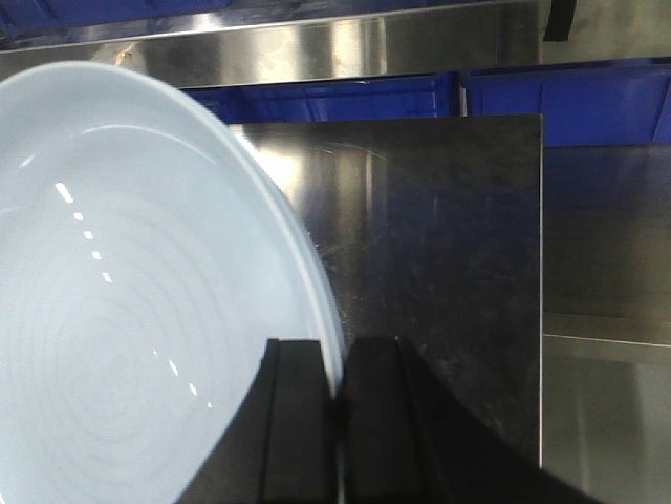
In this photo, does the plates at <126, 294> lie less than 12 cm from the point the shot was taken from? no
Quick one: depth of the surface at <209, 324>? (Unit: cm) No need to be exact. Approximately 16 cm.
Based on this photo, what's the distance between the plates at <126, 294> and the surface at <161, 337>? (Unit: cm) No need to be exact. Straight line: 2 cm.
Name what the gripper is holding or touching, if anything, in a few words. A white, round dish
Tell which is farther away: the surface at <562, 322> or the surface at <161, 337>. It's the surface at <562, 322>.
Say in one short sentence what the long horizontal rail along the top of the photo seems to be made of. It seems to be made of shiny metal.
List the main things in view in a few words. White round dish, black gripper, metal surfaces, blue panels
